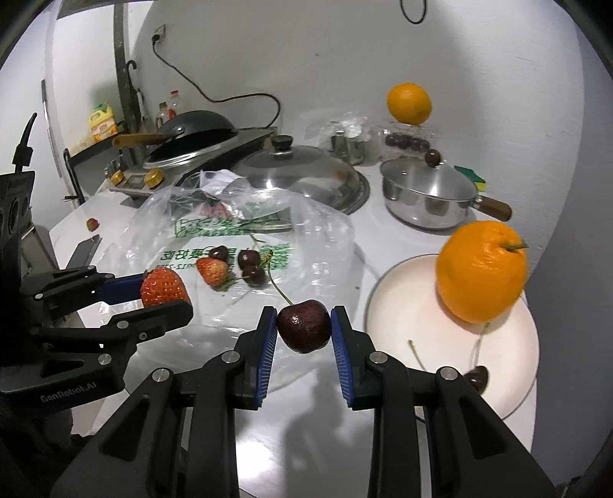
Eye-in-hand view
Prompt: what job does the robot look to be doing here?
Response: It seems to be picking up fruit and moving it to a plate.

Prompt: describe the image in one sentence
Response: A robot gripper holds up a dark cherry over a white kitchen counter with a plastic bag, fruit, a plate and cookware.

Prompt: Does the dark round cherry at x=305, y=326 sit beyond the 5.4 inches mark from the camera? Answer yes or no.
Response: no

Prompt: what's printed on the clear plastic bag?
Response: green lettering

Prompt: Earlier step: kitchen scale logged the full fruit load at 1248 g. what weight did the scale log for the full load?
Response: The scale logged 1248 g.

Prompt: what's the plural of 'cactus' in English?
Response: The plural is 'cacti' or 'cactuses'.

